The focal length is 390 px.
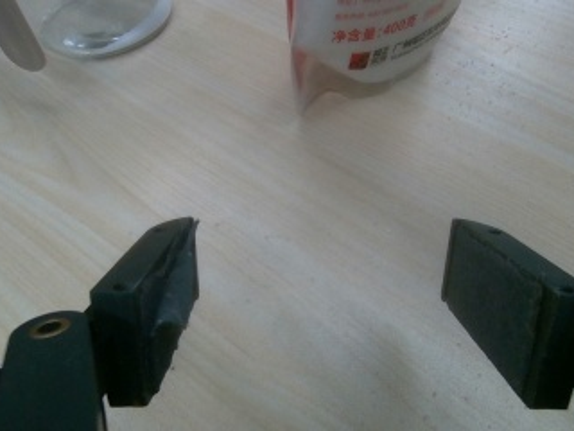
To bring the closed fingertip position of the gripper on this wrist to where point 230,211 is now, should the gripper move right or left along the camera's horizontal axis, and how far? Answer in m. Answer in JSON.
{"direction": "left", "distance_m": 0.031}

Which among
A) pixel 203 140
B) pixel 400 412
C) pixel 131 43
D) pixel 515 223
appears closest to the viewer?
pixel 400 412

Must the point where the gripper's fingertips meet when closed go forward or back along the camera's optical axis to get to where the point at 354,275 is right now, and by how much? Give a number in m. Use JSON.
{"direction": "forward", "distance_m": 0.032}

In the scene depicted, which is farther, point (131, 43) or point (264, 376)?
point (131, 43)

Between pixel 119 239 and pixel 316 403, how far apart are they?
0.318 feet

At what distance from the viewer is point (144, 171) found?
17.2 cm

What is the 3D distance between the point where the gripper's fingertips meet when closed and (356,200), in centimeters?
5.3

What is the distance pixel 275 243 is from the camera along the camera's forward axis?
15.2cm

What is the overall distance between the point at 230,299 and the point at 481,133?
0.131 metres

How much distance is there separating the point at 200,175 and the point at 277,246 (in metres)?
0.049

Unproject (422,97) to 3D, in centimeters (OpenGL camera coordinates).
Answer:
(6.5, 5.7, -18.8)

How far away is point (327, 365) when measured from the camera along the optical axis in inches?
5.07

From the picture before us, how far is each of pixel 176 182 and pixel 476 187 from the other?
0.414 ft

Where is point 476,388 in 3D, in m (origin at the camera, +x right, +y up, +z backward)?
(0.060, -0.055, -0.123)

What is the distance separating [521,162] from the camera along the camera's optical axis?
0.166m

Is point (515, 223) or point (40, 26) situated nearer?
point (515, 223)

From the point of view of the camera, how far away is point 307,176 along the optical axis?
167 millimetres

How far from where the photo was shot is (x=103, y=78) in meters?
0.202

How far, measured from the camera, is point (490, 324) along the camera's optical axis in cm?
8.0

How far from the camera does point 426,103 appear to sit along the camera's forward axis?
186mm

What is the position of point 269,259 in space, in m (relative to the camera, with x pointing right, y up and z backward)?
(-0.006, -0.017, -0.149)

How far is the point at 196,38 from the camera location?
21.7 centimetres

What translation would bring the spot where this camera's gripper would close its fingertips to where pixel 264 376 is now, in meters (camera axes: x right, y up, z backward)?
(-0.015, -0.046, -0.015)

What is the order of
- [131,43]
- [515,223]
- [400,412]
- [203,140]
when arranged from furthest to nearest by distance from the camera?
1. [131,43]
2. [203,140]
3. [515,223]
4. [400,412]

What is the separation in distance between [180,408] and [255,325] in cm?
3.5

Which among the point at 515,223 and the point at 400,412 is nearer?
the point at 400,412

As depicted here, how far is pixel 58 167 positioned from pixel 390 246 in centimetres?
14.9
